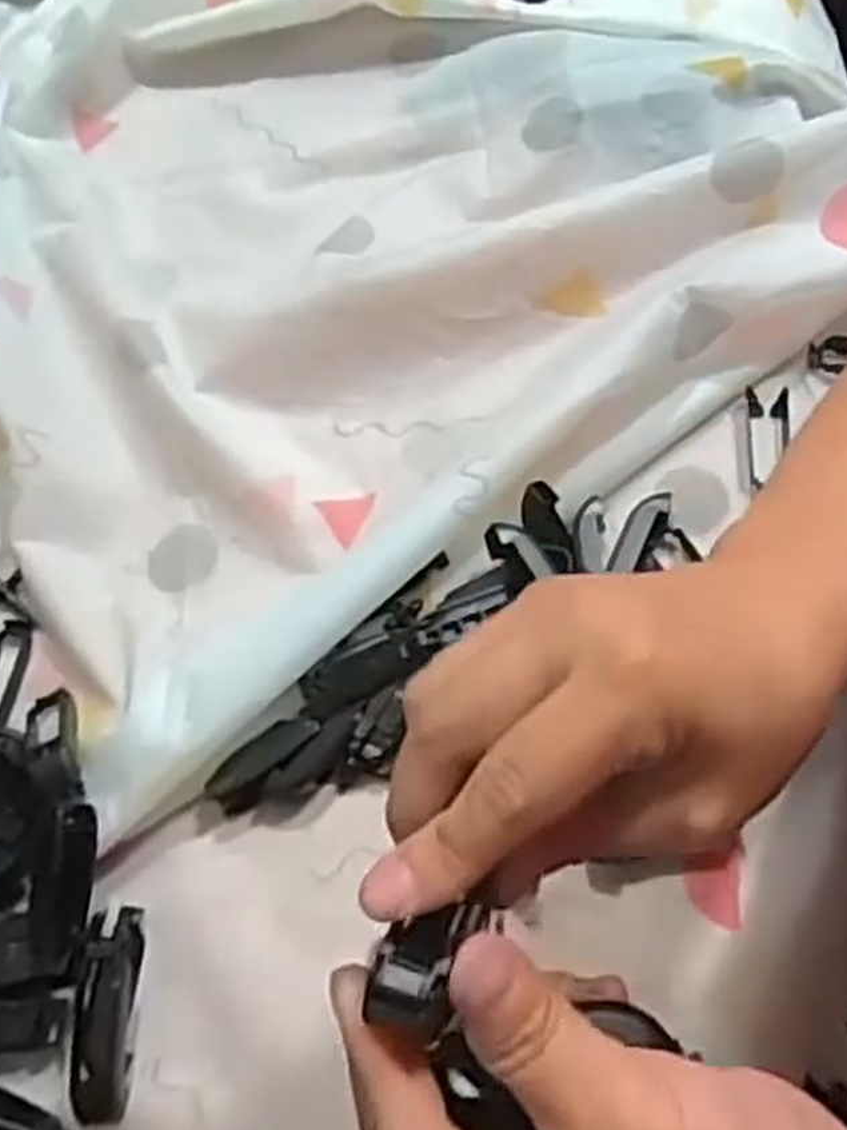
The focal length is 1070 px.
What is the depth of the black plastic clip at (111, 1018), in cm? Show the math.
Edges: (123, 906), (99, 1129)
Real size ~ 7.9 cm
Size in pixels = sqrt((123 - 99)**2 + (1129 - 906)**2) = 224 px
Distance from the camera = focal length * real size / size in pixels = 1070 * 7.9 / 224 = 37.7 cm
